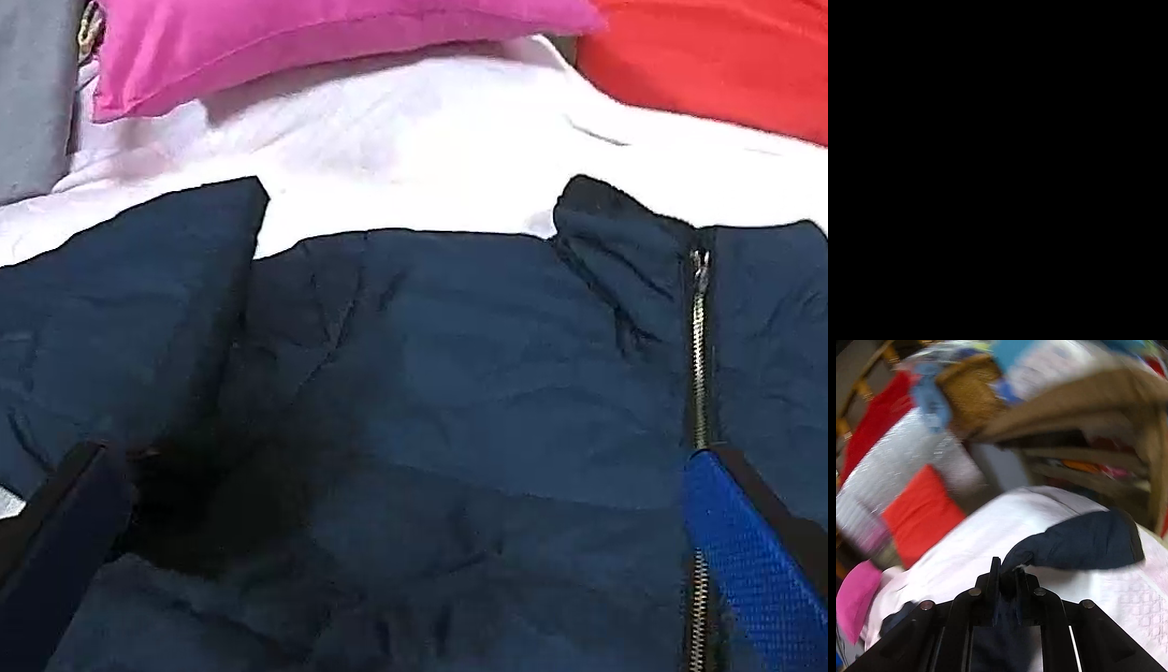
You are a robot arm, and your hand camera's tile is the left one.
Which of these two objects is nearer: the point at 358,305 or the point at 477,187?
the point at 358,305

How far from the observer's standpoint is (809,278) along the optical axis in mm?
319

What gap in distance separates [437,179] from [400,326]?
204 millimetres

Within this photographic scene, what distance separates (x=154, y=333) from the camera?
9.00 inches

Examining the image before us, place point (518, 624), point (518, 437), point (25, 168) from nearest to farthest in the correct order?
point (518, 624)
point (518, 437)
point (25, 168)

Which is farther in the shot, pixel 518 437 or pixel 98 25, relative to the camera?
pixel 98 25

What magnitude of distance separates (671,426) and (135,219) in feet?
0.854

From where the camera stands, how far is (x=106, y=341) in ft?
0.742

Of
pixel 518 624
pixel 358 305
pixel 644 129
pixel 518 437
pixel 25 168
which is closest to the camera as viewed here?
pixel 518 624

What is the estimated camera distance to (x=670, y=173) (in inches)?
19.81

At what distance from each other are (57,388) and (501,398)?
0.182 metres

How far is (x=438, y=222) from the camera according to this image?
1.439 feet

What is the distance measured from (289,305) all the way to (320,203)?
0.149m

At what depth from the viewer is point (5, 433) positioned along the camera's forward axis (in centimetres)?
19.8

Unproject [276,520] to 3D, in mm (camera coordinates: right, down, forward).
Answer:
(-52, 71, 241)

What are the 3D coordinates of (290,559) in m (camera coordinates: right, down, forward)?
(-0.044, 0.082, 0.228)

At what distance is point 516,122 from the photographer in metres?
0.501

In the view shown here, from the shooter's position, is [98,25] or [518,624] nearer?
[518,624]

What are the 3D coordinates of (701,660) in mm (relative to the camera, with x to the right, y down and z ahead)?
(102, 120, 202)

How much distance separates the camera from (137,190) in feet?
1.528

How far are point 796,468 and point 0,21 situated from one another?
66.4 centimetres

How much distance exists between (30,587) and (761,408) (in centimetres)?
29.5

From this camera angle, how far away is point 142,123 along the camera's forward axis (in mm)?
505
